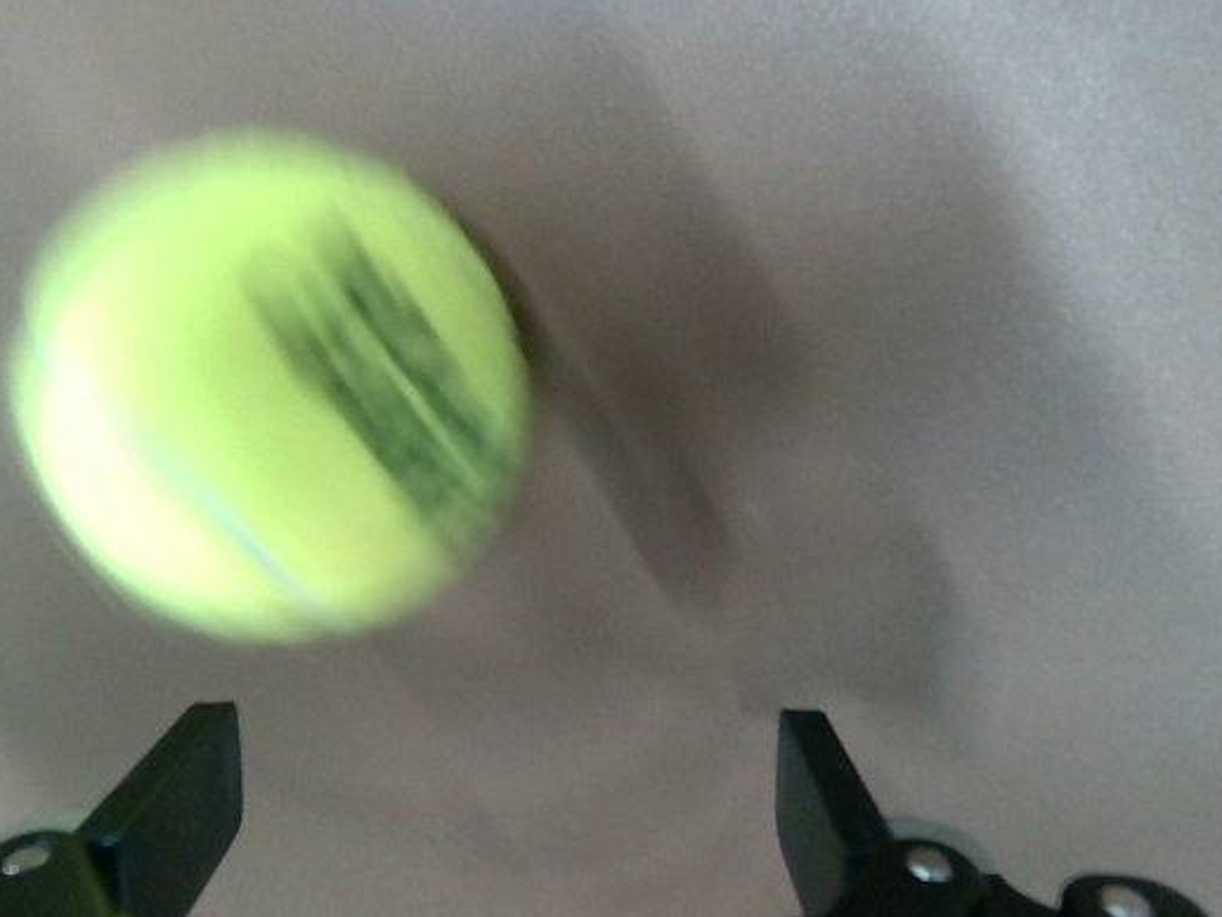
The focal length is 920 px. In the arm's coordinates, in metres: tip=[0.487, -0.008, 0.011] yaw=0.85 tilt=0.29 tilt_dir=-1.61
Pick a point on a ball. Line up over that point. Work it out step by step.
Ball: pixel (270, 384)
Spot straight below the gripper: (540, 679)
Offset right in the image: about -0.024 m
Offset up in the image: about 0.071 m
Image right, in the arm's axes = (cos(yaw), sin(yaw)) = (cos(0.85), sin(0.85)) = (0.660, 0.751)
Image up, in the arm's axes = (-sin(yaw), cos(yaw)) = (-0.751, 0.660)
Move = offset right * image right + offset up * image up = -0.024 * (0.660, 0.751) + 0.071 * (-0.751, 0.660) = (-0.069, 0.029) m
Goal = tip + move = (0.487, -0.008) + (-0.069, 0.029) = (0.418, 0.021) m
Distance to move = sqrt((-0.069)^2 + 0.029^2) = 0.075 m
Lined up before moving (within 0.02 m)? 0.075 >= 0.02, so no
